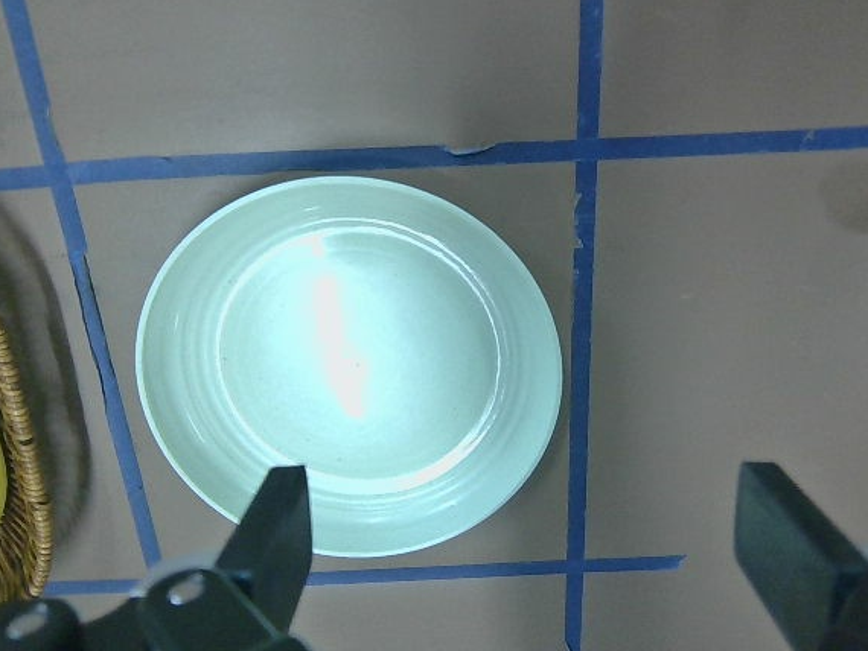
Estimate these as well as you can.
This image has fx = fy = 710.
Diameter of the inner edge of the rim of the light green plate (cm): 18.8
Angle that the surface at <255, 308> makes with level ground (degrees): 2
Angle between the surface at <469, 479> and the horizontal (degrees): 30
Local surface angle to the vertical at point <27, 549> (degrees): 45
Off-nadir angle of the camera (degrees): 23
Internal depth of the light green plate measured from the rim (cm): 2.0
